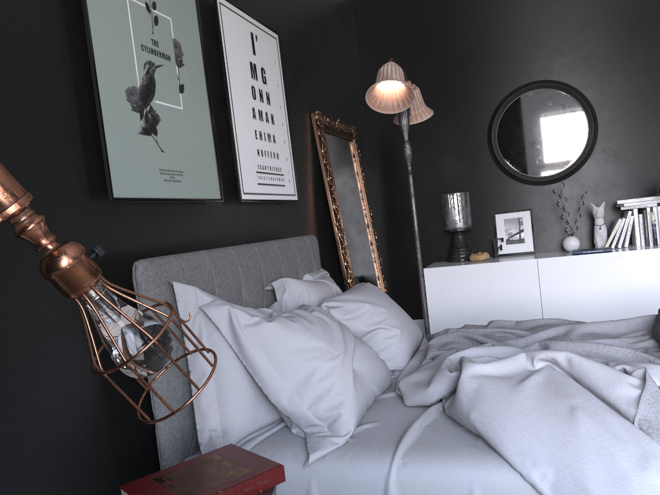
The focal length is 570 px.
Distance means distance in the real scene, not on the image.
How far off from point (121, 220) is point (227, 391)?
0.76 m

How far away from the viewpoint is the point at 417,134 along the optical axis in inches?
216

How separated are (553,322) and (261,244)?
157 centimetres

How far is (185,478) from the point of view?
4.99 ft

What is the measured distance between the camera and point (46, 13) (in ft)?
6.28

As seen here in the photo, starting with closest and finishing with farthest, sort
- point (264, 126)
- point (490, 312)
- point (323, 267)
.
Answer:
point (264, 126) < point (323, 267) < point (490, 312)

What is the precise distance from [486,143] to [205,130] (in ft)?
10.9

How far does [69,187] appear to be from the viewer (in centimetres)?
194

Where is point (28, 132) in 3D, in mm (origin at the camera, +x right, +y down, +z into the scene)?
(-948, -398, 1799)

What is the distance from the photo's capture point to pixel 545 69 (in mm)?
5059

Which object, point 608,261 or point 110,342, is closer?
point 110,342

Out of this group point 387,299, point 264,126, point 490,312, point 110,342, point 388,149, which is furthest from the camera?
point 388,149

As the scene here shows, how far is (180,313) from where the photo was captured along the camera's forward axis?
2118 millimetres

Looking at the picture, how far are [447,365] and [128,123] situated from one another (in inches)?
60.6

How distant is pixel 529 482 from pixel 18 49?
2.03 m

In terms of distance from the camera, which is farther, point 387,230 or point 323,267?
point 387,230

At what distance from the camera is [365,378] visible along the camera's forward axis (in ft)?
7.29

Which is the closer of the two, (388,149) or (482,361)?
(482,361)

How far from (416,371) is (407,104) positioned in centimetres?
200

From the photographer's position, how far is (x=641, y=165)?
16.0ft

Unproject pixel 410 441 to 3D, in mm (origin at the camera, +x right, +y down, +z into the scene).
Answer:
(271, 612, 1918)

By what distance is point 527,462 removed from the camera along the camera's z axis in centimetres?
166

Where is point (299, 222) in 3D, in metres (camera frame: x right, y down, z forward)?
(-0.20, -0.25, 3.80)
